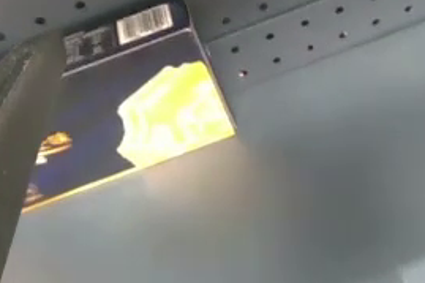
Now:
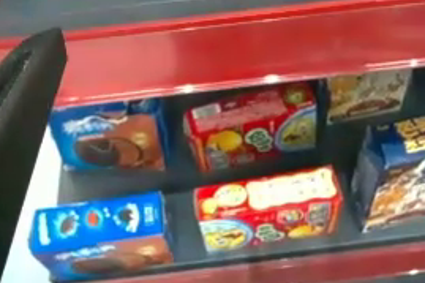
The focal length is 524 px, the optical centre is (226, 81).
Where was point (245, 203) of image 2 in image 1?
out of view
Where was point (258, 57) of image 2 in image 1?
out of view
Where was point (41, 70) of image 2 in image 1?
on the gripper
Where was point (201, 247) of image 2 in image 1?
out of view
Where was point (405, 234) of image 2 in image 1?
out of view
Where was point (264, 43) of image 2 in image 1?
out of view
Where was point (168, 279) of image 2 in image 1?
out of view
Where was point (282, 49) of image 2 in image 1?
out of view
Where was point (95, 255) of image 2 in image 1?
out of view
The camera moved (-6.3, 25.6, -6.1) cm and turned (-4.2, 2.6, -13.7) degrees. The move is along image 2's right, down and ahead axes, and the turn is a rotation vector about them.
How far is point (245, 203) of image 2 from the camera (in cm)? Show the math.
Same point in image 1: out of view, so can't triangulate
Depth ≈ 52.1 cm
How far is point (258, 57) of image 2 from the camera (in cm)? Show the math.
Same point in image 1: out of view, so can't triangulate
Depth ≈ 26.4 cm
